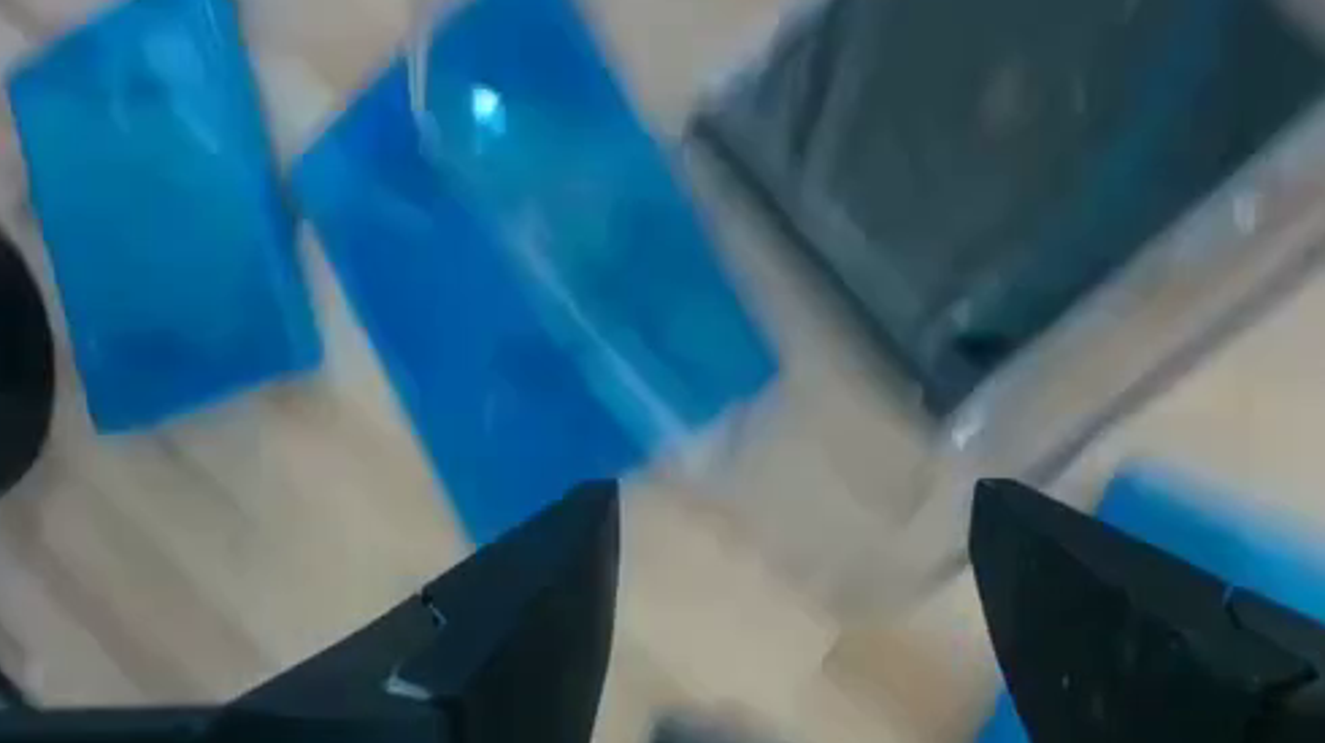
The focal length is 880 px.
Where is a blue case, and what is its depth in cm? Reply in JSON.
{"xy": [169, 222], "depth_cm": 36.9}
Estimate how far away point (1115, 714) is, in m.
0.074
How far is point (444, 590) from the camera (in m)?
0.076
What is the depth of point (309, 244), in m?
0.353
